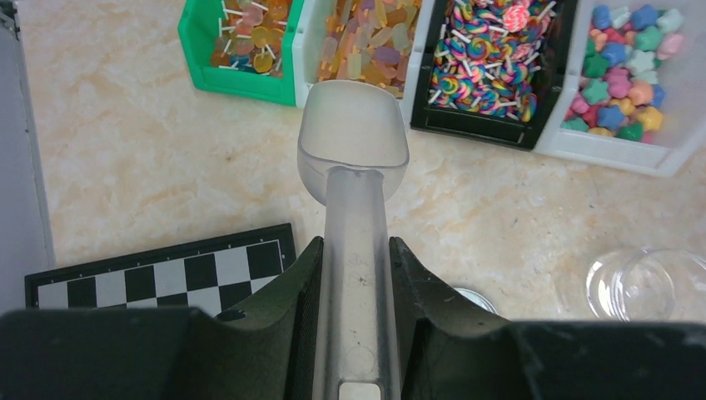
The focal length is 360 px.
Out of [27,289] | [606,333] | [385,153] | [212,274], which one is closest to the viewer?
[606,333]

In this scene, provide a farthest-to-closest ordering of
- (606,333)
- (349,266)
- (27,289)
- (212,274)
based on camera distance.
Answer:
(27,289)
(212,274)
(349,266)
(606,333)

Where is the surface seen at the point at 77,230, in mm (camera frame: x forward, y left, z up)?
(428, 339, -36)

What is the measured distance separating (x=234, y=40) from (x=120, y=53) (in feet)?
0.580

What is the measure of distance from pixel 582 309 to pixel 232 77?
0.423 meters

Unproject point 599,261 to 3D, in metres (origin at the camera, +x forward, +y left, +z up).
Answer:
(0.349, -0.235, -0.060)

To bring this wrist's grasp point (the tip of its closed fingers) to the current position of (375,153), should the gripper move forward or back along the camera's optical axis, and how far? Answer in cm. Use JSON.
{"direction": "forward", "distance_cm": 2.3}

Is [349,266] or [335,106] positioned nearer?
[349,266]

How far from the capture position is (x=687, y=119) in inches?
12.01

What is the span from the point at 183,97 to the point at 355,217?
0.382 meters

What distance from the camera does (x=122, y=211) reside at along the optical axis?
0.423 m

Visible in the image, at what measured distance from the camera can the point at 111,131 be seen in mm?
439

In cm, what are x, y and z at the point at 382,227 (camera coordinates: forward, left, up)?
(14.2, -0.9, -1.1)

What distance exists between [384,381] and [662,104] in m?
0.395

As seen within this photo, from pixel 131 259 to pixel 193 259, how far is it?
7.3 cm

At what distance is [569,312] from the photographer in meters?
0.346

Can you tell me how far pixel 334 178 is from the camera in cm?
16.1

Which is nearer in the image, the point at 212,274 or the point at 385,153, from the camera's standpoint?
the point at 385,153

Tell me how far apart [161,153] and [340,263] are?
38.5cm

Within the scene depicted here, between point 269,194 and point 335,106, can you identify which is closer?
point 335,106

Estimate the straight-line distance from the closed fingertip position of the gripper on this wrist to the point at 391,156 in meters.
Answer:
0.051

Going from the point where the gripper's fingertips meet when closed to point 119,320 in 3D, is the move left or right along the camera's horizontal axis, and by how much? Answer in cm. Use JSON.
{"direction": "left", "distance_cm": 2.3}

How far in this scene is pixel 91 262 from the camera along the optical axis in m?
0.397

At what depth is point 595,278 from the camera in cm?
34.7

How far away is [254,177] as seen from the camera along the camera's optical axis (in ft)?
1.335

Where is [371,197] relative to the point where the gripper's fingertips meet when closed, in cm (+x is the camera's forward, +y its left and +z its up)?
(0.2, -0.5, 2.0)

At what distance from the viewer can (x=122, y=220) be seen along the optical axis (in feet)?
1.383
